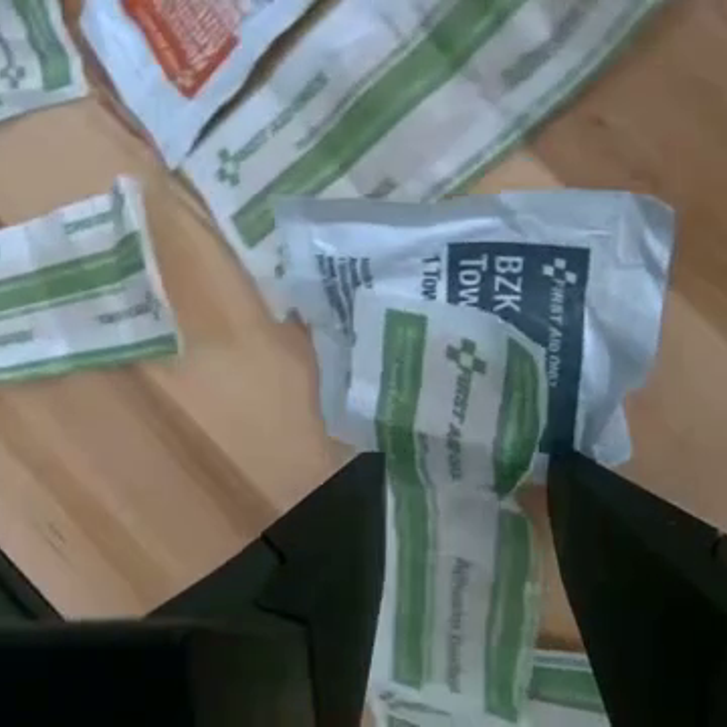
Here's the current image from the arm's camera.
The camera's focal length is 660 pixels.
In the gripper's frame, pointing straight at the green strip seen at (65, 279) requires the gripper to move up.
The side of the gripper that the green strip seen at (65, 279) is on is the left.
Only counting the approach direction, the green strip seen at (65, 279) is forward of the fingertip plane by 21 mm.
